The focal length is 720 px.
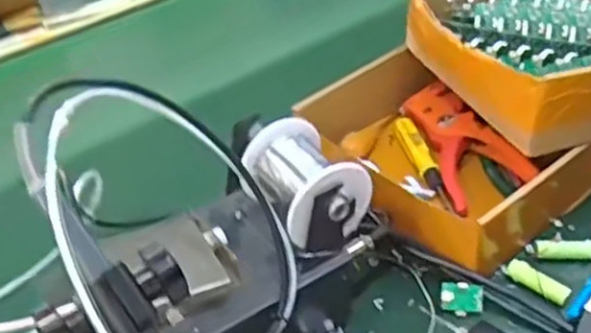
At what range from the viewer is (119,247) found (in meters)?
0.464

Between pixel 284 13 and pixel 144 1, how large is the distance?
18.5 centimetres

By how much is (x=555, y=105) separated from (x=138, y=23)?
1.983ft

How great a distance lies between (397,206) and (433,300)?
7.8cm

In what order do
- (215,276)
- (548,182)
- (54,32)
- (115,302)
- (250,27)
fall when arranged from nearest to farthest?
(115,302), (215,276), (548,182), (54,32), (250,27)

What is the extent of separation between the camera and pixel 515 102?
530 mm

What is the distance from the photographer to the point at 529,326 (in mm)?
504

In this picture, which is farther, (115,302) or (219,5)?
(219,5)

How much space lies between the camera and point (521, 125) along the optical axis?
1.744 ft

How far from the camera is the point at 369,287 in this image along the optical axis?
0.548 metres

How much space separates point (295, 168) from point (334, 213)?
0.141ft

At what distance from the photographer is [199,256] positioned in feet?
1.505

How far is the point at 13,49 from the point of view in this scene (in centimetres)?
88.7

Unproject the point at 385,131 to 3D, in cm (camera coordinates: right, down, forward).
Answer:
(8.6, -3.3, 69.1)

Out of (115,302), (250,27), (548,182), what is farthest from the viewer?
(250,27)

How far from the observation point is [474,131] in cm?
64.0

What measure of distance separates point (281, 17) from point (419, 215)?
0.547 meters

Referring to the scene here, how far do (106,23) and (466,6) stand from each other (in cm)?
48.8

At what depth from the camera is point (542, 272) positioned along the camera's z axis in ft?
1.754

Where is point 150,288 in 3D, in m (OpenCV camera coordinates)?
(-0.069, 0.058, 0.348)

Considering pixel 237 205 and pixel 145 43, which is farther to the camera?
pixel 145 43

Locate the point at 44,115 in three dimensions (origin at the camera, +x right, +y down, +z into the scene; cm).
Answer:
(-11.5, -2.3, 34.9)

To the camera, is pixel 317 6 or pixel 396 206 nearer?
pixel 396 206
